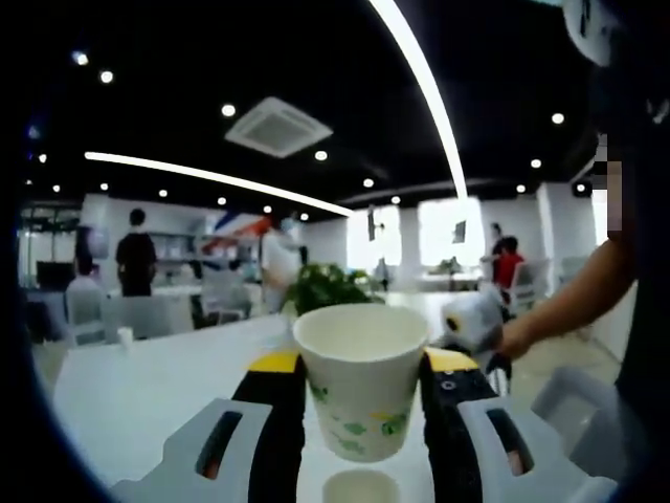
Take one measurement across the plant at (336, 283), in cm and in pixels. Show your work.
True size: about 31.3 cm
Edge pixels: (287, 292), (370, 278)
Size in the image = sqrt((370 - 287)^2 + (292 - 278)^2) = 84 px
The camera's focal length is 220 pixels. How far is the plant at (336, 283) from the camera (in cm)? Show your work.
Depth = focal length * true size / size in the image = 220 * 31.3 / 84 = 82.0 cm
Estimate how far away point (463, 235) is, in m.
2.673
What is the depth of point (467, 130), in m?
2.605
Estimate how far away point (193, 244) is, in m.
4.056
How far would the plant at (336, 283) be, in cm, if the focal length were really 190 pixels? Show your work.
Depth = focal length * true size / size in the image = 190 * 31.3 / 84 = 70.8 cm
